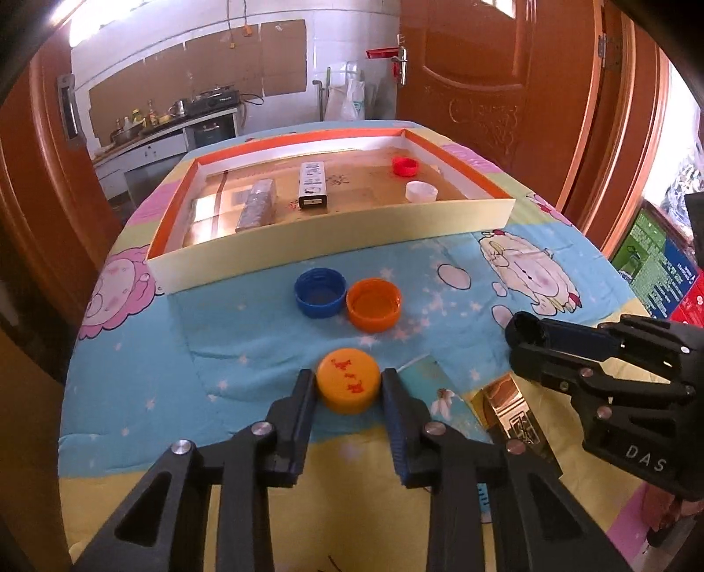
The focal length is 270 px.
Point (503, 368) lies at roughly 12.8 cm from the camera.
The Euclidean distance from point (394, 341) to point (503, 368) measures 6.3 cm.
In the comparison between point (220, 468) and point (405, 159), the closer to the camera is point (220, 468).
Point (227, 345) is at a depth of 13.6 cm.
